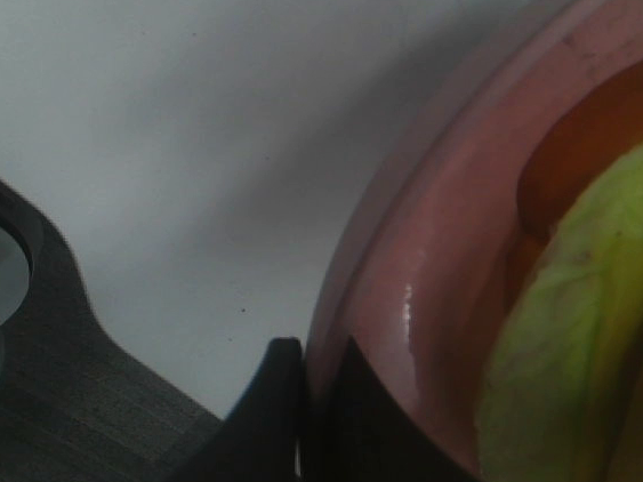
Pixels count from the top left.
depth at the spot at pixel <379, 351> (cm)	12
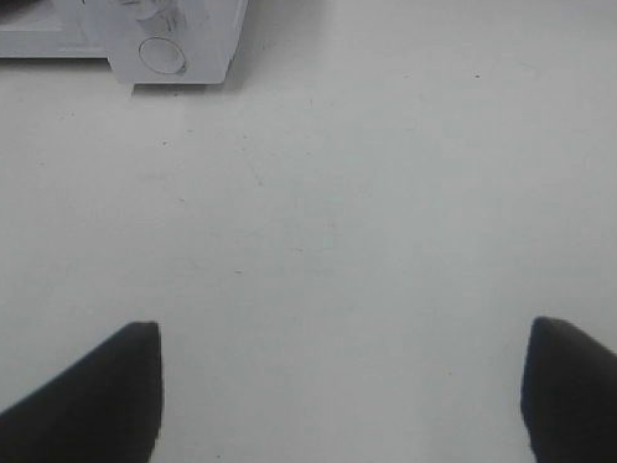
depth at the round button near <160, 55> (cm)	51
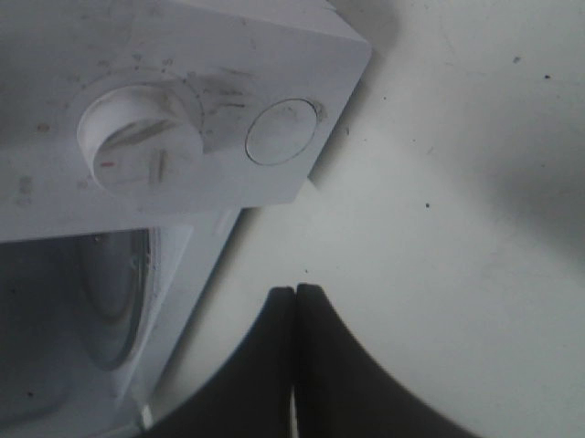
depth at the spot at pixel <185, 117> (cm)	15
